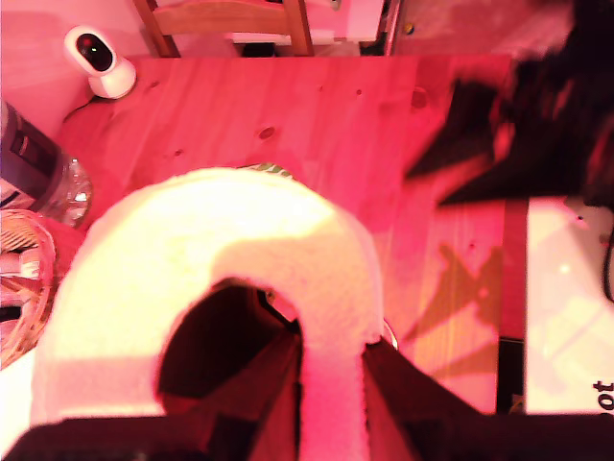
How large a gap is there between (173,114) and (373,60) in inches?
12.62

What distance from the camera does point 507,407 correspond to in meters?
0.435

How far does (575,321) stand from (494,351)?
0.289 ft

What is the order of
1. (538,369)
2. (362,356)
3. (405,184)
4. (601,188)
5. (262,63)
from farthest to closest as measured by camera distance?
(262,63), (405,184), (538,369), (601,188), (362,356)

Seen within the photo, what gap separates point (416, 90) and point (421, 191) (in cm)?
16.1

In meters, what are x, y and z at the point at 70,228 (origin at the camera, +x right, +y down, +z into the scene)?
(-0.310, -0.010, 0.556)

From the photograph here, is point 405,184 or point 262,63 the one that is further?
point 262,63

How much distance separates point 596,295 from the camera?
18.00 inches

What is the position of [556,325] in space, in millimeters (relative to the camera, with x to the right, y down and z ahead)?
(254, 93, 454)

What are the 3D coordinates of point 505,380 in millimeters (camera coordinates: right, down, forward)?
(195, 148, 445)

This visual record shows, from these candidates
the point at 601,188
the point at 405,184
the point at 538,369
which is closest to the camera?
the point at 601,188

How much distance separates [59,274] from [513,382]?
50.9 centimetres

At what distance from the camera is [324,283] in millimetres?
118

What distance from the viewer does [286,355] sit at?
105 mm

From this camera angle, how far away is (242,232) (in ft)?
0.422

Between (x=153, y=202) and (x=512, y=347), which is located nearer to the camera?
(x=153, y=202)

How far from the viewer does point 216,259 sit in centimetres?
12.7

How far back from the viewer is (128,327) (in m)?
0.122

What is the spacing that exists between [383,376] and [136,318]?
0.072 m

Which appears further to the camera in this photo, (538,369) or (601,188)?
(538,369)

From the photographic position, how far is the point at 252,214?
12.8 centimetres

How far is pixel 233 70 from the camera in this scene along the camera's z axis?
69.8cm

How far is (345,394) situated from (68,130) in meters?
0.763
